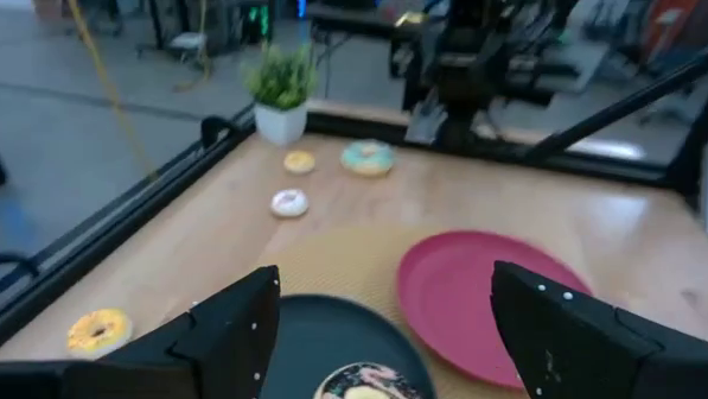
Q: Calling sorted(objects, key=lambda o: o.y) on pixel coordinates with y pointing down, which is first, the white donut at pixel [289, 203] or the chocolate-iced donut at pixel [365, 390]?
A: the white donut
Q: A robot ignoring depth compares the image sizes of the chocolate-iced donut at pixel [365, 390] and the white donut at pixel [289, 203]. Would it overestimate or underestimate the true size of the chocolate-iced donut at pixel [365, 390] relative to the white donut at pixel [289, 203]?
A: overestimate
